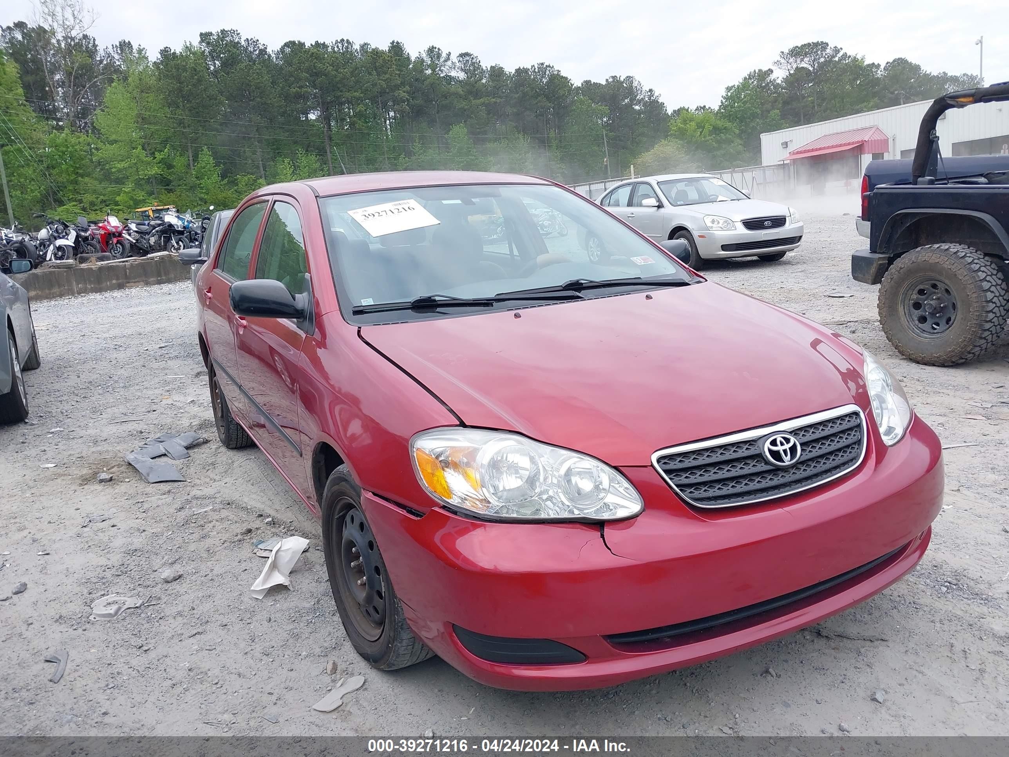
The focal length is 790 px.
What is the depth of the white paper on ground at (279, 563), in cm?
334.8
